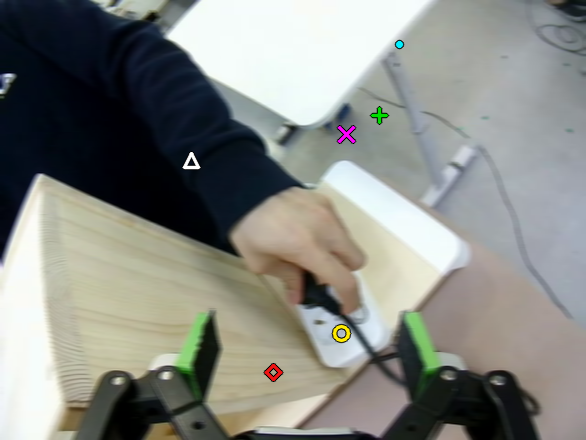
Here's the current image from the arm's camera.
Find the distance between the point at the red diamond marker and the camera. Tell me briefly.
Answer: Depth: 24.2 cm.
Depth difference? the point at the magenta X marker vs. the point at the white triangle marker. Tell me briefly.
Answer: by 143.2 cm
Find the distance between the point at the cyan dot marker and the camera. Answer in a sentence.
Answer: That's 173.1 cm.
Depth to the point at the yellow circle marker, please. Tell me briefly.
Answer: 30.8 cm from the camera.
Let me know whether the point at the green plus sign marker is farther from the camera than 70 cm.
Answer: Yes.
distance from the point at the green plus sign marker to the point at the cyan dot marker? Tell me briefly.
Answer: About 55.9 cm, straight-line.
